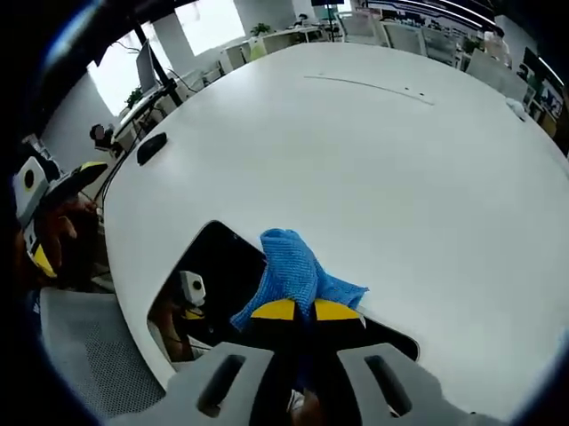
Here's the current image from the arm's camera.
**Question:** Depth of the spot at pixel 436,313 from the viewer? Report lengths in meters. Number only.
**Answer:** 0.100

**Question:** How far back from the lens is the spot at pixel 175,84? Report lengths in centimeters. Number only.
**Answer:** 58.4

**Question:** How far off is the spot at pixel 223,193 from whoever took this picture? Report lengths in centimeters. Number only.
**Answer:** 20.8

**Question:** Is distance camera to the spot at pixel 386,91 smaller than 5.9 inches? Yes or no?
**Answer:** no

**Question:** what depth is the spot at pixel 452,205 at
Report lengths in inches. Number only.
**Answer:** 5.6

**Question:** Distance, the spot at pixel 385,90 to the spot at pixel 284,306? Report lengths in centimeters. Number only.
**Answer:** 39.7

